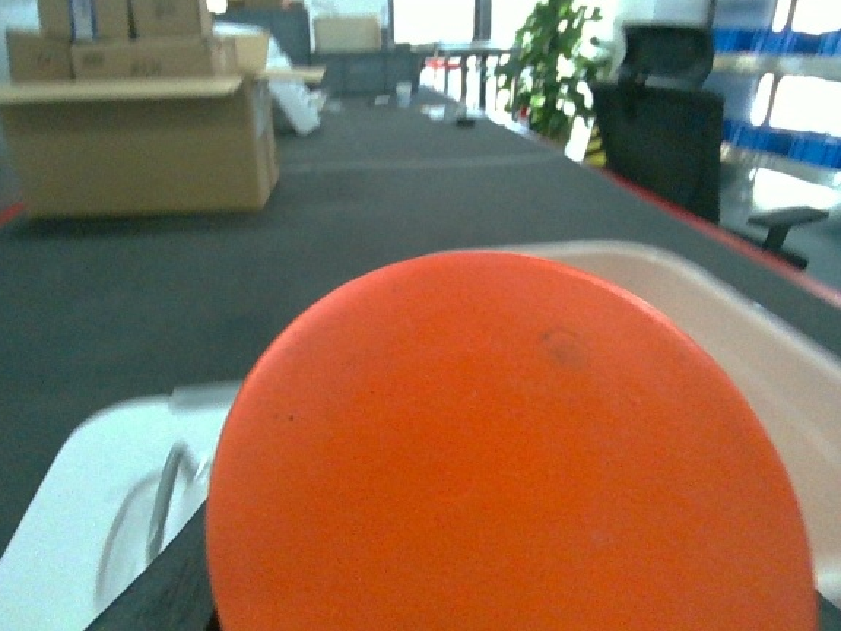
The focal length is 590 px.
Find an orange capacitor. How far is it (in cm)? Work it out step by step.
Location: (513, 447)
Edges: (219, 441), (770, 441)
Size in the image = 770 - 219 = 551 px
True size ≈ 6.3 cm
Distance = focal length · true size / size in the image = 590 · 6.3 / 551 = 6.7 cm
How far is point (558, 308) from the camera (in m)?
0.07
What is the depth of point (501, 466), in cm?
6.1
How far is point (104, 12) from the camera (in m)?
1.05
